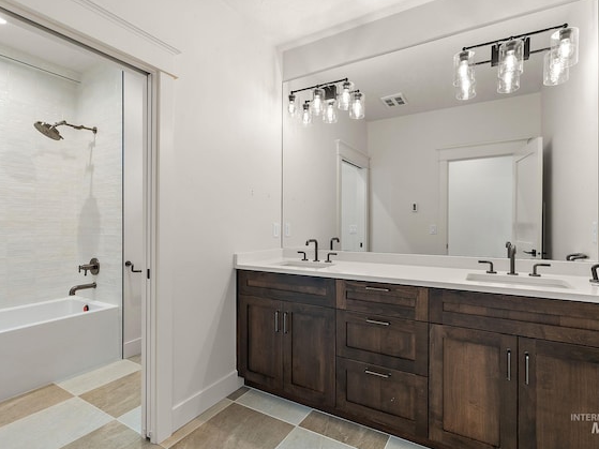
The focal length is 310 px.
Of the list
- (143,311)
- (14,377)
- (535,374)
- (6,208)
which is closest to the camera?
(535,374)

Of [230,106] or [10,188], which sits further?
[10,188]

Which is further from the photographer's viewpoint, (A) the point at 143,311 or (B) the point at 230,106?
(B) the point at 230,106

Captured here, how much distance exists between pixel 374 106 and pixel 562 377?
198 cm

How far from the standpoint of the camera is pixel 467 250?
2.03m

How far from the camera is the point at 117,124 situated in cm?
286

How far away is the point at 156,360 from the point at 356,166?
74.5 inches

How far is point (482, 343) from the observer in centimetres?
141

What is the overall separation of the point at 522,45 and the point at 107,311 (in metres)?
3.55

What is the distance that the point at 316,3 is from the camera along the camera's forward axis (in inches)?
81.7

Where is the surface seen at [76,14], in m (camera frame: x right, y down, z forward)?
(-0.94, -0.88, 1.31)

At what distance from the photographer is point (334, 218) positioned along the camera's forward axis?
8.46 ft

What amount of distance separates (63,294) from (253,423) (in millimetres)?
2354

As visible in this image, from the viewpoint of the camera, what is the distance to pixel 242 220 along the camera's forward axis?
227 centimetres

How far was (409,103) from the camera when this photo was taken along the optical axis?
2.25 meters

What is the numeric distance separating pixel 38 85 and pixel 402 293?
3589 mm

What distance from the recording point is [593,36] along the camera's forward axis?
164 centimetres

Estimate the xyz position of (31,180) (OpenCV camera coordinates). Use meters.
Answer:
(-2.40, -0.39, 2.80)

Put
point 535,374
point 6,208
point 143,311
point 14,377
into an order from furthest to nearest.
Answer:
point 6,208 → point 14,377 → point 143,311 → point 535,374

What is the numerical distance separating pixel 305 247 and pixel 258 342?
34.5 inches

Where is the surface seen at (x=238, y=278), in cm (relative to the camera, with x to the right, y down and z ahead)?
(-44, 39, 223)

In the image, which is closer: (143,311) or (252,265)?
(143,311)

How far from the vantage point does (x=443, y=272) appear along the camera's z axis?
6.20 ft
